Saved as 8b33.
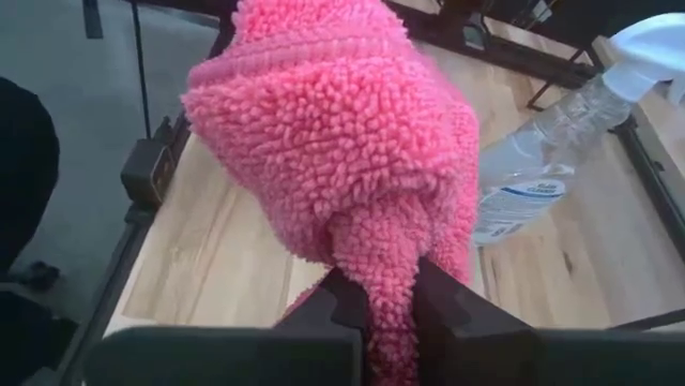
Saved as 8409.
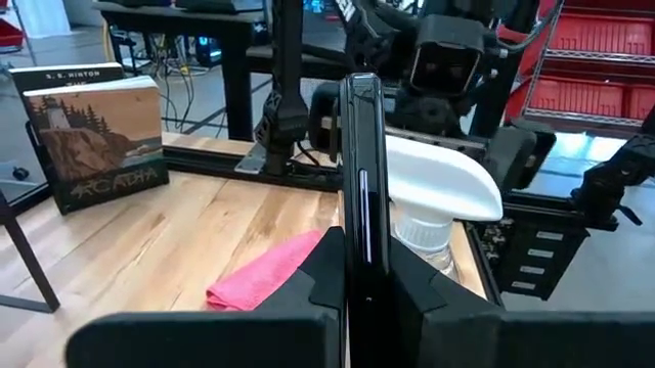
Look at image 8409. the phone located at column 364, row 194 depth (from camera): 8.1 centimeters.
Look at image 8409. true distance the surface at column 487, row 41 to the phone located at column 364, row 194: 24.4 centimeters.
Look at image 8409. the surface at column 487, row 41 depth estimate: 26.0 centimeters.
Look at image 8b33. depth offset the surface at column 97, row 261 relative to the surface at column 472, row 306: 92.4 centimeters.
